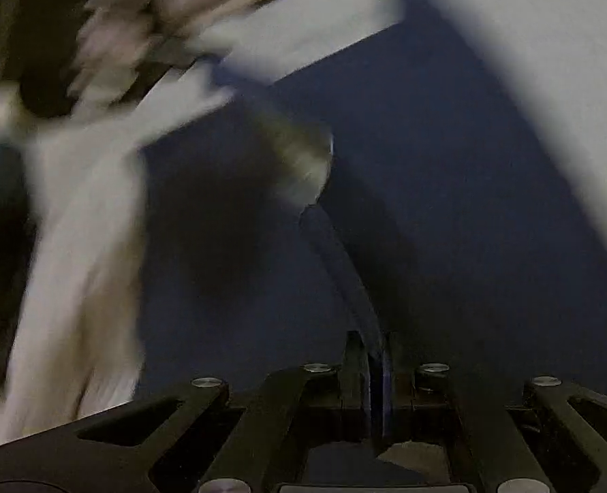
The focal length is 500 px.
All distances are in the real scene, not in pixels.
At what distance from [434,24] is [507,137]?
12.2 cm

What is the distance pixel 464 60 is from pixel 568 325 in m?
0.189

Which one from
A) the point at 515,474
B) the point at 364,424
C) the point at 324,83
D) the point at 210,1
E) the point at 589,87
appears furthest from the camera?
the point at 210,1

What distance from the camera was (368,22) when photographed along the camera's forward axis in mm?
371

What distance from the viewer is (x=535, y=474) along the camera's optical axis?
6.0cm

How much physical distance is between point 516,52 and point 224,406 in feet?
0.915

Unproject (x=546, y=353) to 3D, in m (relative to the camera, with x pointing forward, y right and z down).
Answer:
(0.191, 0.099, 0.046)

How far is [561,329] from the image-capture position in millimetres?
192

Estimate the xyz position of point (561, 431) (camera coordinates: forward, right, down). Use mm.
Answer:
(71, 41, 31)

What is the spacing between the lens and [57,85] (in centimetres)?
26.5

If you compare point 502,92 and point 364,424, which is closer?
point 364,424

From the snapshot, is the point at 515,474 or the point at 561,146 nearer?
the point at 515,474

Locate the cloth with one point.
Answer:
(442,173)

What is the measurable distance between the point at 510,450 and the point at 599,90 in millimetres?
245

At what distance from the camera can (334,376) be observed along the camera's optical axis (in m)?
0.104

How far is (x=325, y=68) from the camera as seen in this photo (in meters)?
0.375

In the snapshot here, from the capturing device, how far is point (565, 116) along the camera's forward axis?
0.246 meters

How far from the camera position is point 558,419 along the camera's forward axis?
0.073 metres
